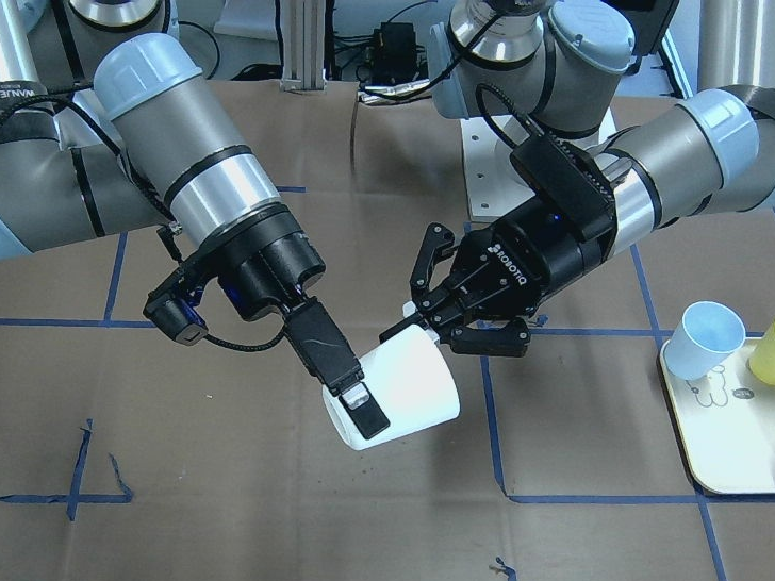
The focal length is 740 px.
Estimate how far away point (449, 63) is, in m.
0.914
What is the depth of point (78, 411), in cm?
89.7
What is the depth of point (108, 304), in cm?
97.8
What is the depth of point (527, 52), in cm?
89.6
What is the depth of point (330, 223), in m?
1.064
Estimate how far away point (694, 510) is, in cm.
86.9
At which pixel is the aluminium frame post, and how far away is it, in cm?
(303, 20), 109.1 cm
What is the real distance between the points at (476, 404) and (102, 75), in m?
0.571
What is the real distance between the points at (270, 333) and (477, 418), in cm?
28.7
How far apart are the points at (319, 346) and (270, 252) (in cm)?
8.3
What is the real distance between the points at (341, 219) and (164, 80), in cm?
56.5
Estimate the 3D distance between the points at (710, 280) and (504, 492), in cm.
46.1
